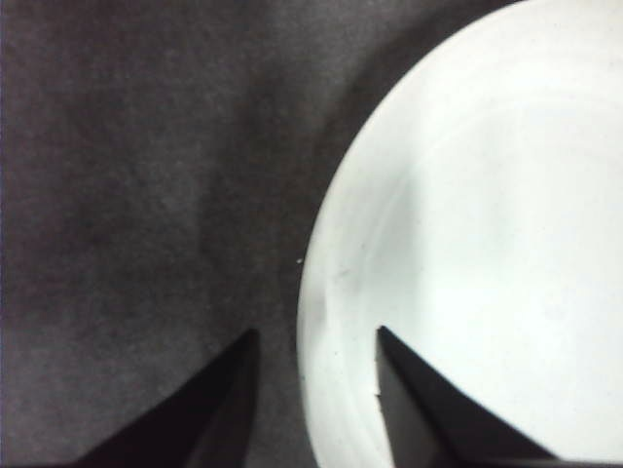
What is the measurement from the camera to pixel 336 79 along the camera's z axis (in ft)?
0.469

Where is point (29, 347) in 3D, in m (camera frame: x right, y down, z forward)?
(-0.084, 0.033, 0.129)

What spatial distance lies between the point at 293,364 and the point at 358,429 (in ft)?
0.094

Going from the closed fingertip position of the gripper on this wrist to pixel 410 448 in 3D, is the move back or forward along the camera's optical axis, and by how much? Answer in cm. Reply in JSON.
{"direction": "back", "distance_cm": 3.1}

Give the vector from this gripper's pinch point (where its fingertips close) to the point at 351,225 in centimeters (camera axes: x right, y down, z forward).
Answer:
(0.9, -3.2, 0.8)

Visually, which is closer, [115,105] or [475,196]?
[115,105]

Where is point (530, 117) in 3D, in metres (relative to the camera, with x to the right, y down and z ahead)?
(0.073, -0.041, 0.155)

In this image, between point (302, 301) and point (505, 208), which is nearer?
point (302, 301)

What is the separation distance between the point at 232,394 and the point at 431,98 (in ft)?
0.321

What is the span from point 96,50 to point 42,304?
7.5 centimetres

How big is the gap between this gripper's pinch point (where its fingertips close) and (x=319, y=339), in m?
0.006

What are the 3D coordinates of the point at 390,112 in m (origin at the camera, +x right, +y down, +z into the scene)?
(0.020, -0.034, 0.122)

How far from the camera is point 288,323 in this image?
14.5 cm

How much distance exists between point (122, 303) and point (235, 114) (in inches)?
2.63

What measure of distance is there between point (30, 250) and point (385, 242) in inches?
4.20

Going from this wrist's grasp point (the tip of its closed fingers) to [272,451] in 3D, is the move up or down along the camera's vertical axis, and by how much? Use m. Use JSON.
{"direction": "down", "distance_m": 0.041}

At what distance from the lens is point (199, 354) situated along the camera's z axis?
139 millimetres

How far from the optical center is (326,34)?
5.57 inches

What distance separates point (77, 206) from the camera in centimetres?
12.9

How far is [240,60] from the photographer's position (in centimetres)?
13.6

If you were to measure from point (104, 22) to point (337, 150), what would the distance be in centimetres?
7.7

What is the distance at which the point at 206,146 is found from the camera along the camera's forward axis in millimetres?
136

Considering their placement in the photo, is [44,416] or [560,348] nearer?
[44,416]

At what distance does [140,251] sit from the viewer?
0.133 meters

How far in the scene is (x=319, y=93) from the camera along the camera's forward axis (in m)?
0.142
